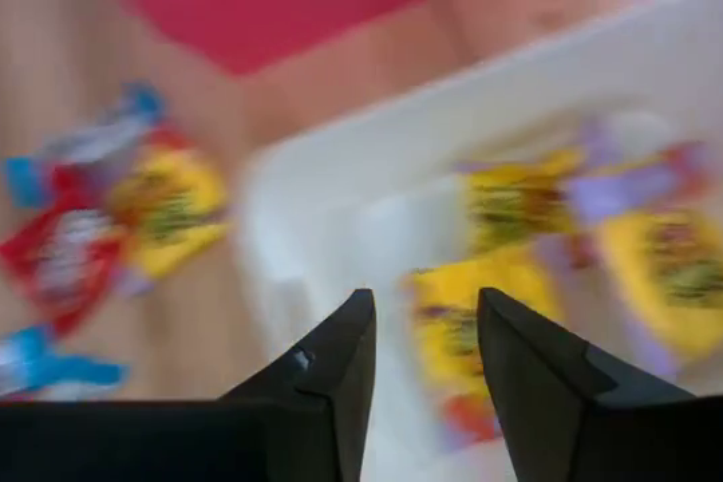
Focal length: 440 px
Q: Give me the side offset to the white bin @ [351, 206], measured from the fingertips. Use m.
A: left: 0.033 meters
Q: Along the line the hand is pointing, how far ahead of the fingertips does the white bin lie, in m?
A: 0.115 meters
Q: Which is nearer to the fingertips of the gripper, the red packet @ [56, 259] or the yellow packet @ [166, 201]?
A: the yellow packet
